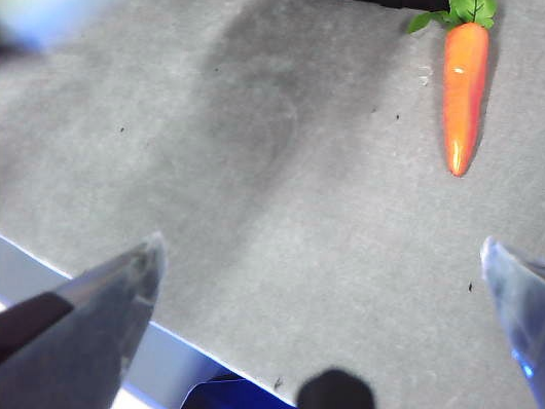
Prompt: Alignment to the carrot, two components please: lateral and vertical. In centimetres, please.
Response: right 13.3, up 4.5

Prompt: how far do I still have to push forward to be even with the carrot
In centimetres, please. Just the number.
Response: 33.4

